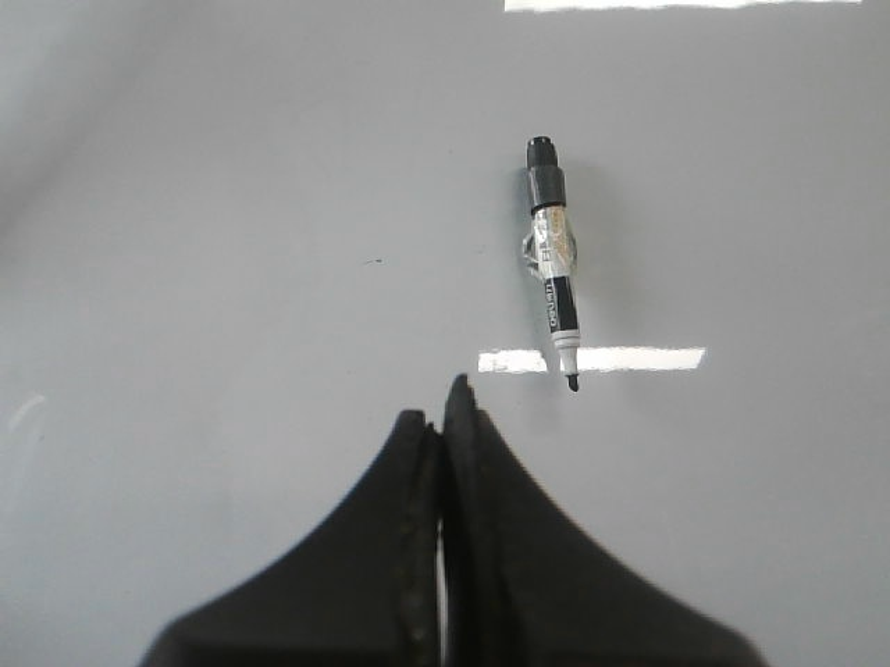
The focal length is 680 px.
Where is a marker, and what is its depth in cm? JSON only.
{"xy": [548, 246], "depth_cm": 35.6}
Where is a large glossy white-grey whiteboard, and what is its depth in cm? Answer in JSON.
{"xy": [264, 221], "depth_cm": 38.0}
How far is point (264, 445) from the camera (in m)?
0.36
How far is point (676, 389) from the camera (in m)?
0.37
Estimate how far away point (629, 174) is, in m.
0.39
